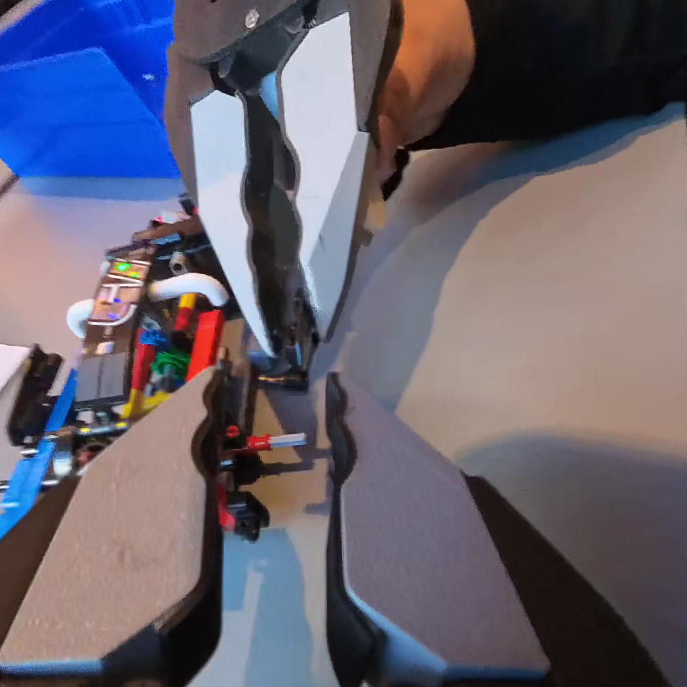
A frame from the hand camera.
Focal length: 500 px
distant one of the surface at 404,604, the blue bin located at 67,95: The blue bin located at 67,95
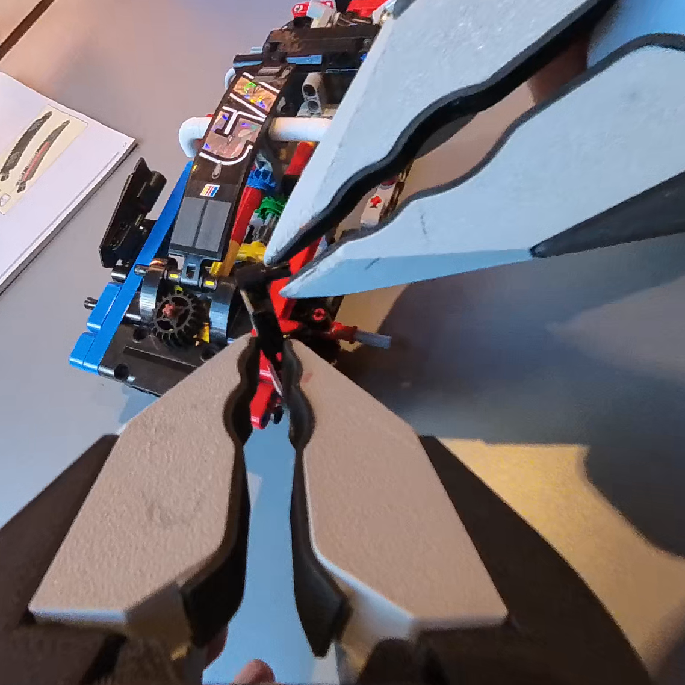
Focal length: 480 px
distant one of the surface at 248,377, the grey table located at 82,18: The grey table located at 82,18
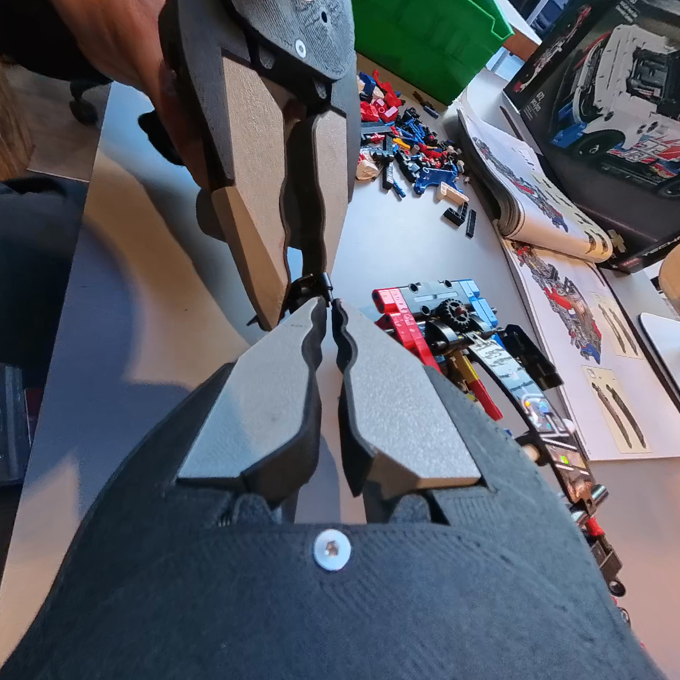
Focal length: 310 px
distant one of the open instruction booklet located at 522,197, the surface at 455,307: The open instruction booklet located at 522,197
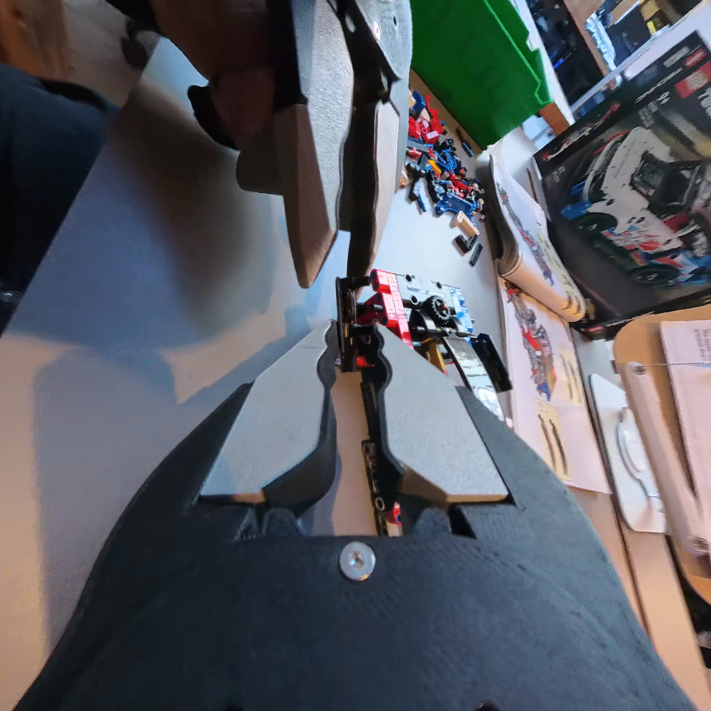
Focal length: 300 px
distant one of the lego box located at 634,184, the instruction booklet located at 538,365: The lego box
